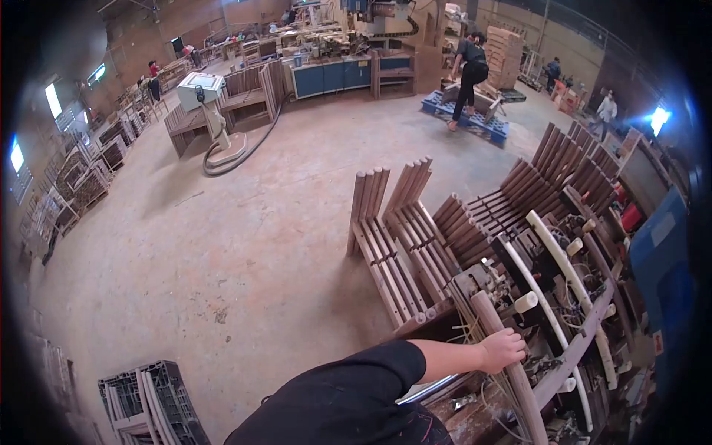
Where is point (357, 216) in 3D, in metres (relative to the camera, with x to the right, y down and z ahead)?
(0.005, -0.036, 1.158)

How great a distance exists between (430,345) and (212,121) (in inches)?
99.93

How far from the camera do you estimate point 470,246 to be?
100.0 cm

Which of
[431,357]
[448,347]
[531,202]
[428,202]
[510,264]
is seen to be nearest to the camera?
[431,357]

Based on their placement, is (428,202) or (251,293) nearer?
(251,293)

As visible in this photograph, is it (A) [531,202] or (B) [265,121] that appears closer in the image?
(A) [531,202]

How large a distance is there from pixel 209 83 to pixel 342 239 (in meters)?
1.799

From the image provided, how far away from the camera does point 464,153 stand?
6.657 feet

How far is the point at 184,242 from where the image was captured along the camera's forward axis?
4.895ft

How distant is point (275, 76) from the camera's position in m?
2.452

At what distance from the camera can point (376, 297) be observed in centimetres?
137.7

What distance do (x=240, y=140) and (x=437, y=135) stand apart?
2181 millimetres

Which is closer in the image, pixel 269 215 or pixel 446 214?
pixel 446 214

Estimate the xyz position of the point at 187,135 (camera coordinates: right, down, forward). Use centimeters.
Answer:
(-220.6, -114.5, 221.7)

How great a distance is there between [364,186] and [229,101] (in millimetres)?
2394

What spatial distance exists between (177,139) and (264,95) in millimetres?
1236

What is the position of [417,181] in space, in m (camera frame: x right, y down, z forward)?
(0.314, -0.214, 1.129)

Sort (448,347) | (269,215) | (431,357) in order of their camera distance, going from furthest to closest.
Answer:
1. (269,215)
2. (448,347)
3. (431,357)

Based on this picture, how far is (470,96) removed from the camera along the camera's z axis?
2.318 metres

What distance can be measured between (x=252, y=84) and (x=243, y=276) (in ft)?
8.040

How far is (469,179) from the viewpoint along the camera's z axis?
6.164 ft

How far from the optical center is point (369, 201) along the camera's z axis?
112.6 cm

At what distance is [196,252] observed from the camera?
1459mm
